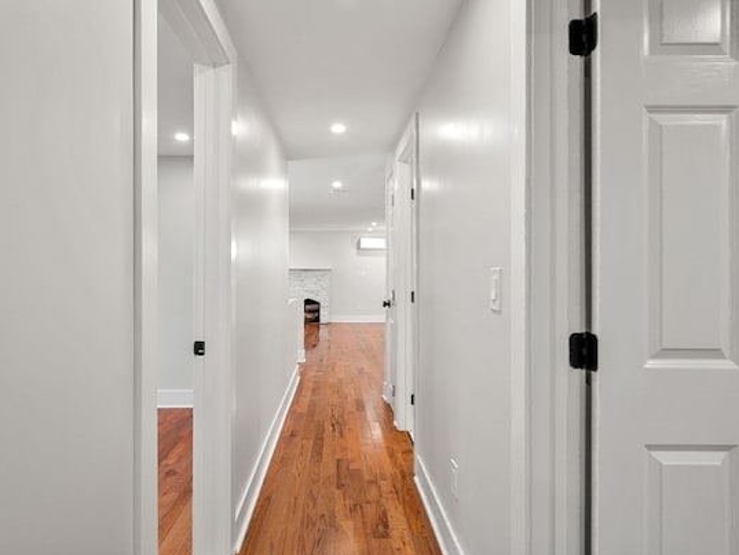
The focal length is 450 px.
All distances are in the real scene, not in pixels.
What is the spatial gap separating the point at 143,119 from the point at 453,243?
1.30m

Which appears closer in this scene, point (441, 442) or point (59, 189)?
point (59, 189)

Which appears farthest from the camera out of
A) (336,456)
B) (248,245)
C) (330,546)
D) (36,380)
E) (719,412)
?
(336,456)

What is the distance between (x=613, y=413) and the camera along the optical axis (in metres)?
1.11

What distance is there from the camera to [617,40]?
1.12 m

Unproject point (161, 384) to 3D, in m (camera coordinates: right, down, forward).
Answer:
(-1.89, 0.97, 4.00)

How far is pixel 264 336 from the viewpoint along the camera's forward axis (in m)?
2.87

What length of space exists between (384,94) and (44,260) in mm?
2368

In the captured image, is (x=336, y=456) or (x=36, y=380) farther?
(x=336, y=456)

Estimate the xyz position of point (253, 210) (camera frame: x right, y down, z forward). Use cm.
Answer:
(-64, -37, 245)

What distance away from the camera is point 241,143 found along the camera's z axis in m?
2.15

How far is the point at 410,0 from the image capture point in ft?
5.90

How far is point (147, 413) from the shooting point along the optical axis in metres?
1.04

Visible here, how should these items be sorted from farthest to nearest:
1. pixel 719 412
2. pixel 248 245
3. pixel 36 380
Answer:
pixel 248 245
pixel 719 412
pixel 36 380

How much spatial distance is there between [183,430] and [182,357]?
2.52 ft

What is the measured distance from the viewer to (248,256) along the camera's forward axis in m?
2.31

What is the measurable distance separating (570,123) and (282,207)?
2867mm

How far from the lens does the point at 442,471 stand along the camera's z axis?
210 centimetres

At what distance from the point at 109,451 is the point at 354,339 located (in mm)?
7841

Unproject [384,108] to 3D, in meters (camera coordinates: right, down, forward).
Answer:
(0.09, -1.09, 2.93)

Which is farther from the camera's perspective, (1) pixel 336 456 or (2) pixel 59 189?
(1) pixel 336 456

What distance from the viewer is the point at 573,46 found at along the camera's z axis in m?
1.16

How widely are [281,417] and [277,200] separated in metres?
1.70
